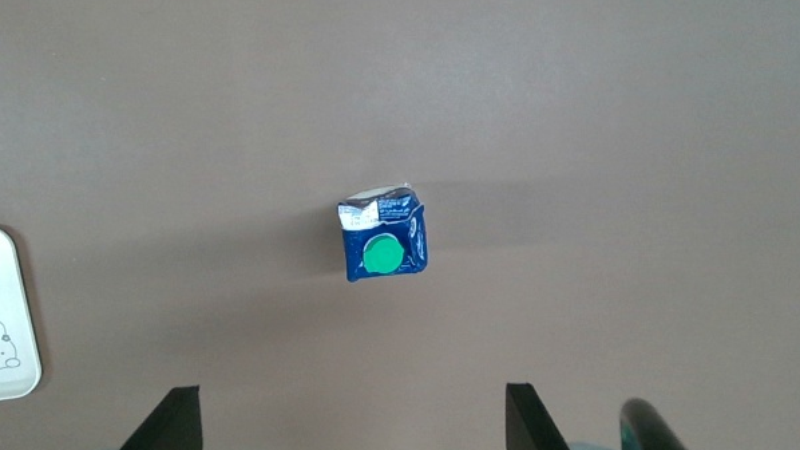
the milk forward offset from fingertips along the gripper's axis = 0.265 metres
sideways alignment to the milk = right 0.011 metres
